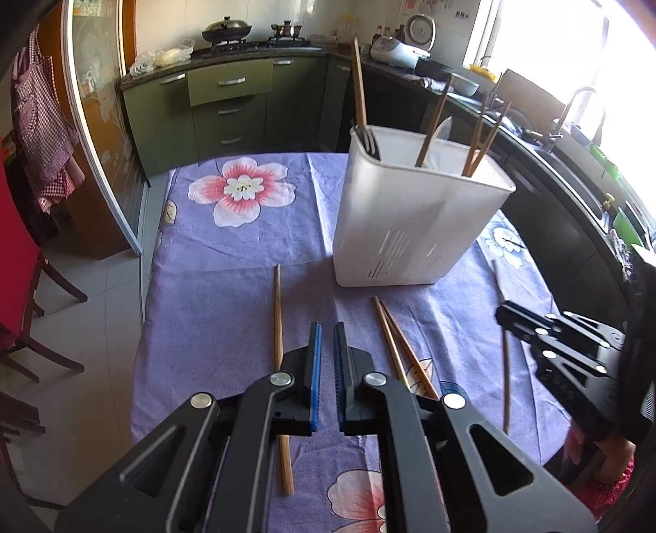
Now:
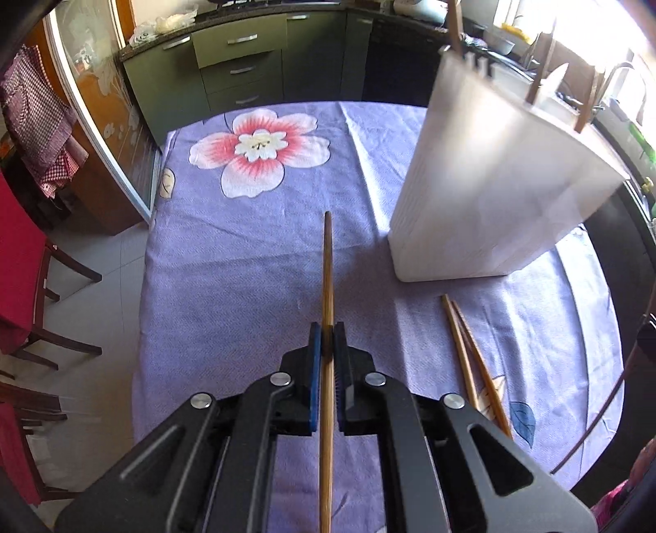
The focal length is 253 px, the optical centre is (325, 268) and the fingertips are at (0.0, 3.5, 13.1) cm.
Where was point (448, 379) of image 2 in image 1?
[378, 358]
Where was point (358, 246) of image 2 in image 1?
[310, 262]
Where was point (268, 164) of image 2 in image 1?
[248, 203]
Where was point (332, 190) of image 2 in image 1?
[294, 223]
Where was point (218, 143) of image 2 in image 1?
[211, 184]
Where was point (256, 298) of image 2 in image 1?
[237, 295]
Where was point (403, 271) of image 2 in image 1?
[342, 280]
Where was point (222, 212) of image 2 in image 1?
[213, 237]
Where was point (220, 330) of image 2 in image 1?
[210, 317]
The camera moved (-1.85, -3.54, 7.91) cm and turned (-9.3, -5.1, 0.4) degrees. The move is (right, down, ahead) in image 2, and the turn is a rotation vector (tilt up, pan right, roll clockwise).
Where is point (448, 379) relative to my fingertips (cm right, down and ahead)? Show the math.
Same point in image 1: (378, 358)
Lens distortion: too large to triangulate
Depth ≈ 16.1 cm
Right of the camera ≈ 9.2 cm
Down from the camera ≈ 8.4 cm
Offset = (right, down, depth) - fingertips = (9.2, 8.4, 16.1) - (0.0, 3.5, 13.1) = (9.2, 4.9, 3.0) cm
Would the fingertips close on that exact spot? no
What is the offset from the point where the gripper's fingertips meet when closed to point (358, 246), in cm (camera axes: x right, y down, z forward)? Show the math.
Same point in image 1: (310, 262)
Lens distortion: small
Without the rotation = (310, 262) rotated by (9.3, 5.1, -0.4) degrees = (332, 220)
Shift in x = 332 - 358 = -26 px
Pixels from centre = 332 - 325 = 7 px
Depth = (focal length * move right - pixels from centre * move ahead) / shift = (253 * (-1.85) - 7 * 7.91) / (-26) = (-468.05 - 55.37) / (-26) = -523.42 / (-26) = 20.1 cm
Right of the camera = (x - centre x) * depth / focal length = (358 - 325) * 20.1 / 253 = 2.6 cm
Down from the camera = (y - centre y) * depth / focal length = (246 - 268) * 20.1 / 253 = -1.7 cm
Offset = (right, down, depth) - fingertips = (2.6, -1.7, 20.1) - (0.0, 3.5, 13.1) = (2.6, -5.2, 7.0) cm
Would the fingertips close on that exact spot? no
